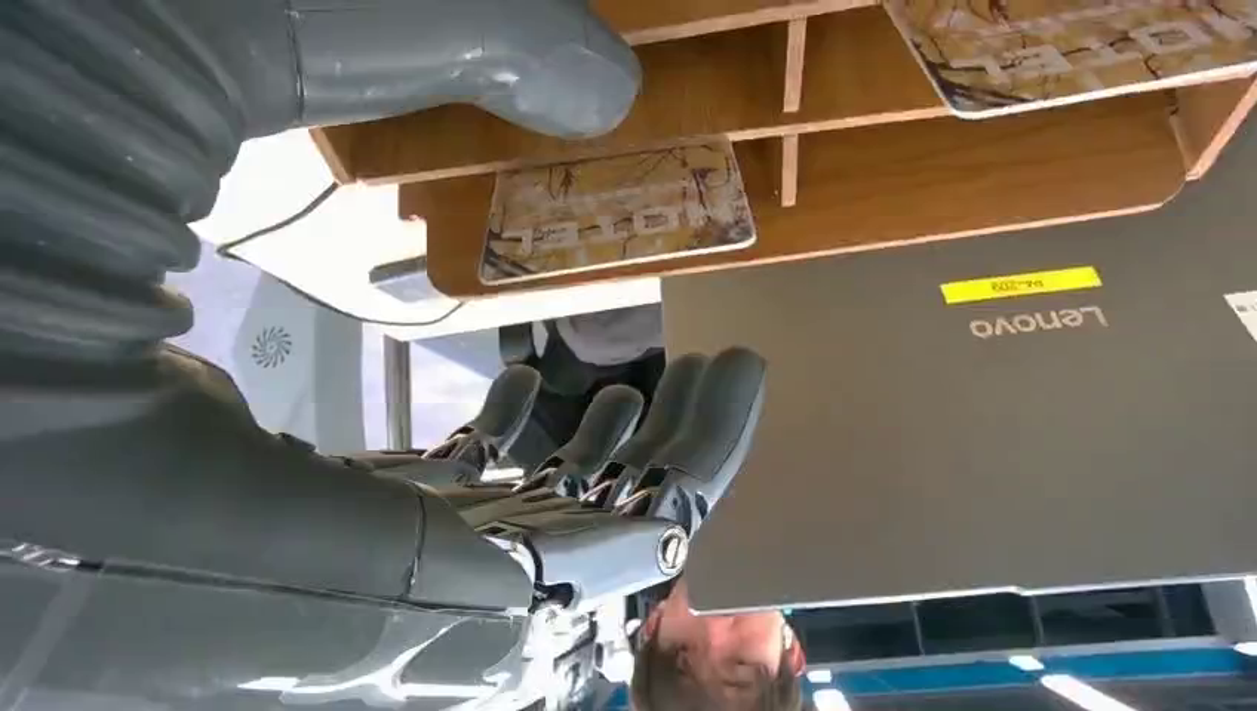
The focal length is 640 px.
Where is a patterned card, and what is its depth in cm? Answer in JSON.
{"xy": [615, 208], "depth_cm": 13.5}
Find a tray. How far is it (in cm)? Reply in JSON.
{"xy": [786, 111], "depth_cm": 14.3}
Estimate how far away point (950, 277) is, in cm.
32.8
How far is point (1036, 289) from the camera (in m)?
0.315
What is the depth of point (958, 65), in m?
0.108
